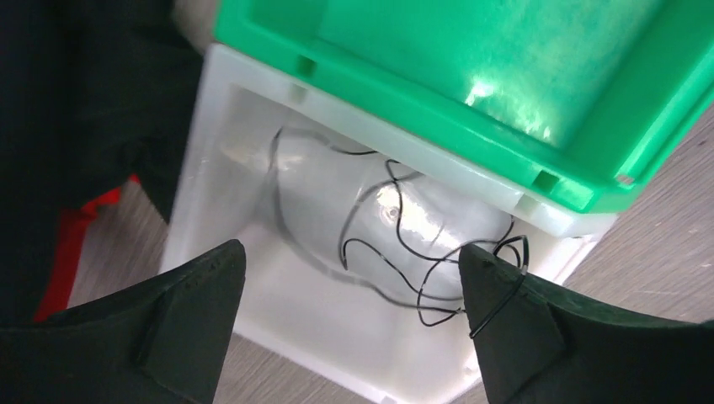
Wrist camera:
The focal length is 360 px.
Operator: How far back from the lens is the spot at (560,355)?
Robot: Approximately 7.5 cm
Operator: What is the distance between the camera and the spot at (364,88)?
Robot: Approximately 12.2 cm
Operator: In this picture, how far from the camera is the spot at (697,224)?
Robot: Approximately 18.8 cm
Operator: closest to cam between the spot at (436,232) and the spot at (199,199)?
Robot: The spot at (199,199)
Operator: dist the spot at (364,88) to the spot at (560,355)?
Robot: Approximately 9.3 cm
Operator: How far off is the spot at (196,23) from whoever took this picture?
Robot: Approximately 20.2 cm
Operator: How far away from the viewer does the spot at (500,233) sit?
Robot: Approximately 20.9 cm
